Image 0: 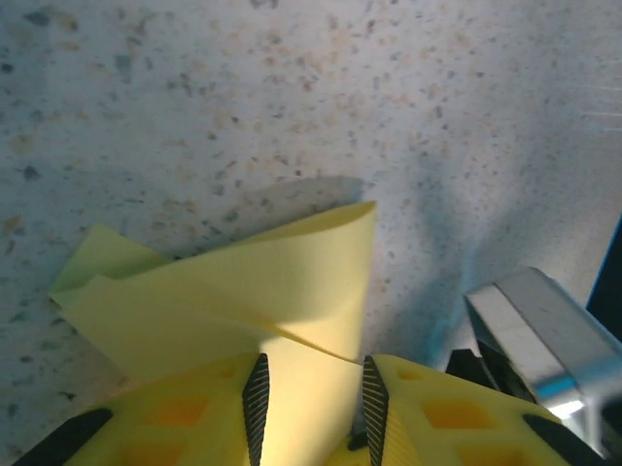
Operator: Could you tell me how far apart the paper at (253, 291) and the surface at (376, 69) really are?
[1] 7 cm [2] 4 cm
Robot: [1]
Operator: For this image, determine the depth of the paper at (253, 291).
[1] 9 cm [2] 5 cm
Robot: [1]
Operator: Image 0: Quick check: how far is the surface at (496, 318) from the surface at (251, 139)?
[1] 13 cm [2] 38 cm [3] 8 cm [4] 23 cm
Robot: [3]
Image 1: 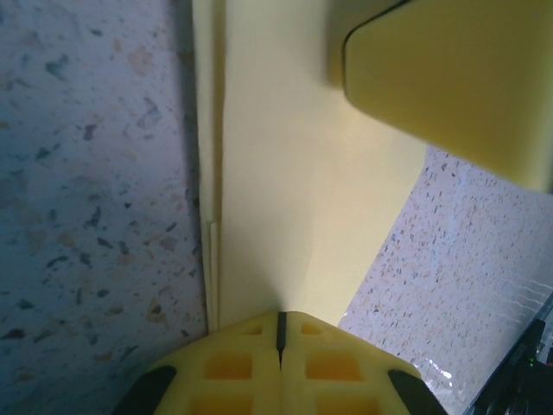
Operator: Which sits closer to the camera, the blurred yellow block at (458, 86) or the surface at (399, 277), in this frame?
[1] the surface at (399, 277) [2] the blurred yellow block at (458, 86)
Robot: [2]
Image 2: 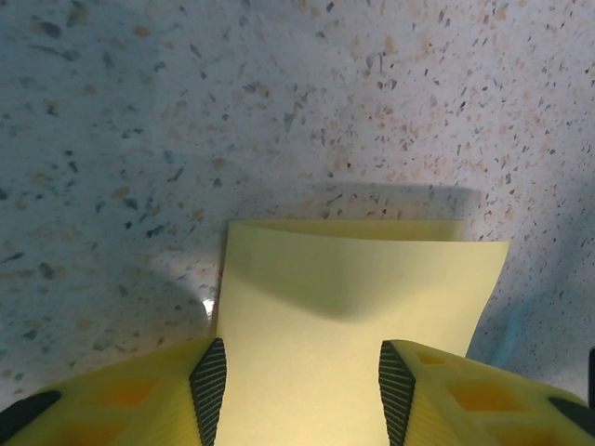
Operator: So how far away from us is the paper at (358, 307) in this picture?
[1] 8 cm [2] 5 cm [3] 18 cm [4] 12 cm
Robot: [4]
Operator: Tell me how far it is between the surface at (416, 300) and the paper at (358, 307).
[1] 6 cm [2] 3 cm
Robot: [2]
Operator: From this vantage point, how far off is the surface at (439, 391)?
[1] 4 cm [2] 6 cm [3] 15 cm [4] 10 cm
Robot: [2]
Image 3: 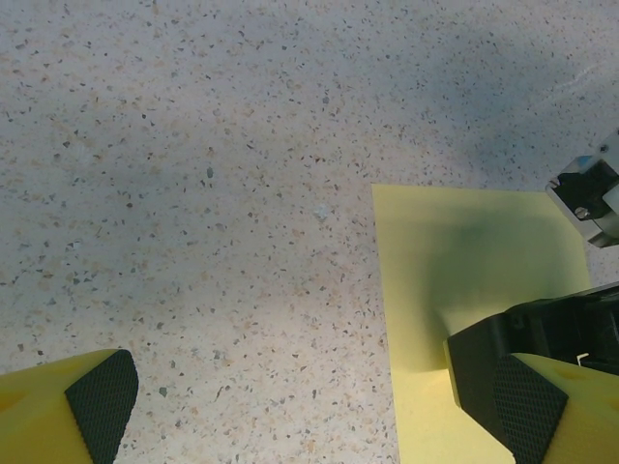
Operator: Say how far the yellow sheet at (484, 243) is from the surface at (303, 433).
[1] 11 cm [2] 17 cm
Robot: [2]
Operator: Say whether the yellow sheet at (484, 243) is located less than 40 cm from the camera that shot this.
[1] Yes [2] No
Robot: [1]
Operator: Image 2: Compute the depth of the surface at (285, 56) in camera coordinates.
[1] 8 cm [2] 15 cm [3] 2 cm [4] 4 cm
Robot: [1]
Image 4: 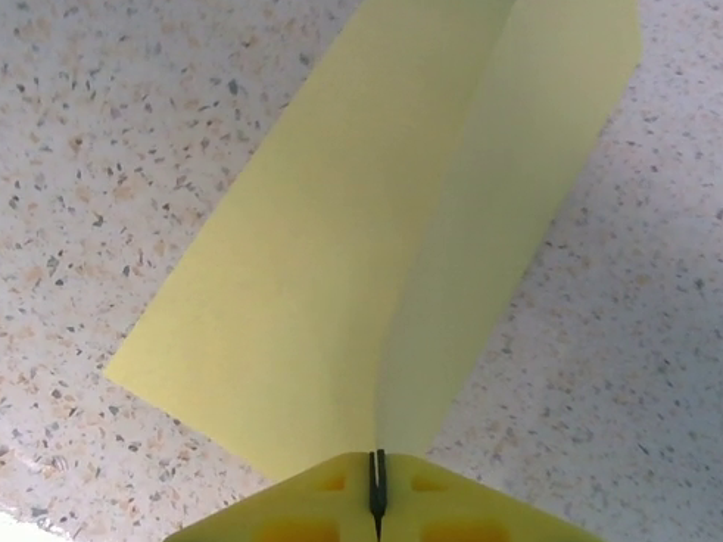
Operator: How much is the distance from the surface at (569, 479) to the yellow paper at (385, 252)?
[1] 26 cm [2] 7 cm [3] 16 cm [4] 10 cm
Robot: [4]
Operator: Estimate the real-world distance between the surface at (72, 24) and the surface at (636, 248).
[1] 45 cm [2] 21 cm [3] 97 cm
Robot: [2]
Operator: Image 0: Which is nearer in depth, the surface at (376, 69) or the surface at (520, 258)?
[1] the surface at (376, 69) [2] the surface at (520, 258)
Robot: [1]
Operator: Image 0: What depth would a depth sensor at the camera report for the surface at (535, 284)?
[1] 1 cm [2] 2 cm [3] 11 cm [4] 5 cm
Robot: [3]
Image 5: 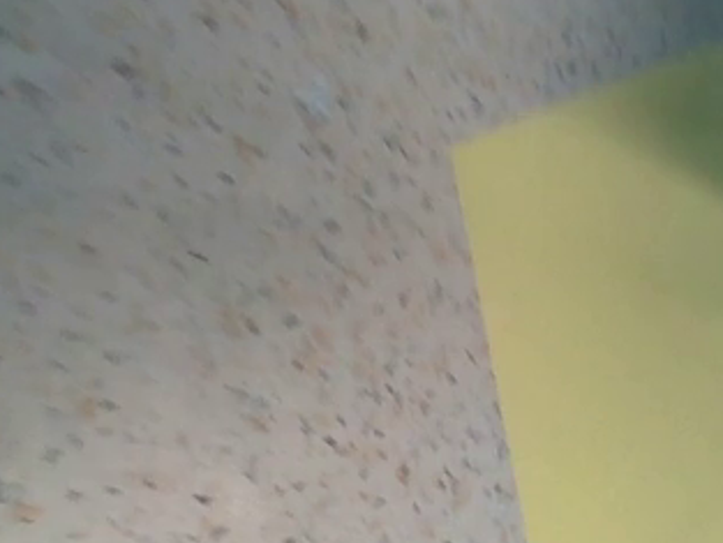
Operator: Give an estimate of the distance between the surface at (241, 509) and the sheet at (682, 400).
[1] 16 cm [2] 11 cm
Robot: [1]
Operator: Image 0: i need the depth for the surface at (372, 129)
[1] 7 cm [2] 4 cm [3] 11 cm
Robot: [3]
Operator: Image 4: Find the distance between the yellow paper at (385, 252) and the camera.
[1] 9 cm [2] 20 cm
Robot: [2]
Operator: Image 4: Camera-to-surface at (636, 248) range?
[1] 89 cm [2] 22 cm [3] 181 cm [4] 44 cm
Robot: [2]
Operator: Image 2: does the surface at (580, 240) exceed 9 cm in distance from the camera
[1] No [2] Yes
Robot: [2]
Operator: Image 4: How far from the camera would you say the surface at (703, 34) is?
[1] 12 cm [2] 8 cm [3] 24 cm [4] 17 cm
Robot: [3]
